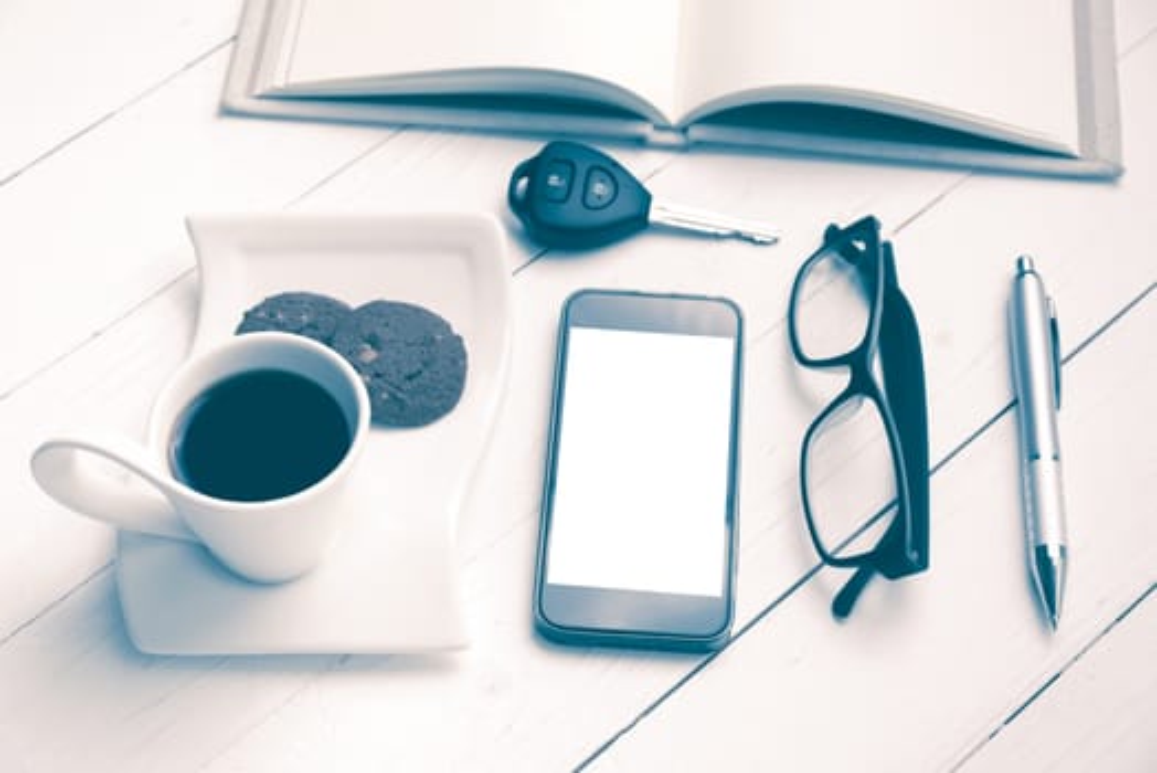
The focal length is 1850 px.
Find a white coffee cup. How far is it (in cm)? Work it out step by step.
Pixel: (217, 515)
Edge pixels: (45, 489), (363, 440)
Size in pixels = √((363 − 45)² + (489 − 440)²) = 322 px
Real size ≈ 10.4 cm
Depth = focal length × real size ÷ size in pixels = 1850 × 10.4 ÷ 322 = 59.8 cm
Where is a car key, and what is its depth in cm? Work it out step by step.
Pixel: (601, 202)
Edge pixels: (511, 184), (778, 237)
Size in pixels = √((778 − 511)² + (237 − 184)²) = 272 px
Real size ≈ 10.4 cm
Depth = focal length × real size ÷ size in pixels = 1850 × 10.4 ÷ 272 = 70.7 cm
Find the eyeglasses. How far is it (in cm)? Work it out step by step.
Pixel: (864, 411)
Edge pixels: (851, 226), (851, 610)
Size in pixels = 610 − 226 = 384 px
Real size ≈ 14.2 cm
Depth = focal length × real size ÷ size in pixels = 1850 × 14.2 ÷ 384 = 68.4 cm
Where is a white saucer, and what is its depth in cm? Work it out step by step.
Pixel: (391, 473)
Edge pixels: (285, 650), (409, 217)
Size in pixels = √((409 − 285)² + (650 − 217)²) = 450 px
Real size ≈ 15.9 cm
Depth = focal length × real size ÷ size in pixels = 1850 × 15.9 ÷ 450 = 65.4 cm
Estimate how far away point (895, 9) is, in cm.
72.8
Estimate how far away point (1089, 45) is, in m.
0.740
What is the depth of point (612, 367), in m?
0.684
